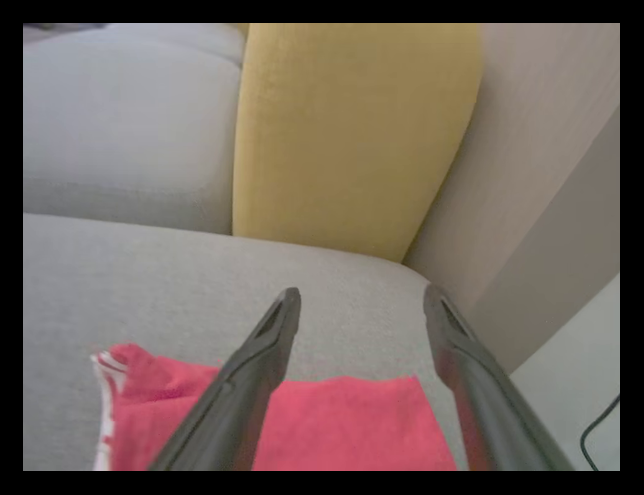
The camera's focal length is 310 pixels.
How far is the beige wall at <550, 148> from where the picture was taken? 328 millimetres
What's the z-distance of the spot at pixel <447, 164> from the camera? 449 millimetres
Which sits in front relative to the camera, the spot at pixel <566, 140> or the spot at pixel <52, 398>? The spot at pixel <52, 398>
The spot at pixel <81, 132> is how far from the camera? 507 millimetres
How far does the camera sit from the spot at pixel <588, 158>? 293 millimetres
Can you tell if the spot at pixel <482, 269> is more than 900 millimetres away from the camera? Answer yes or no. No
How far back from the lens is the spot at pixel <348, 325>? 296 millimetres
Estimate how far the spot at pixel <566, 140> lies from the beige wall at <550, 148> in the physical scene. 19 millimetres
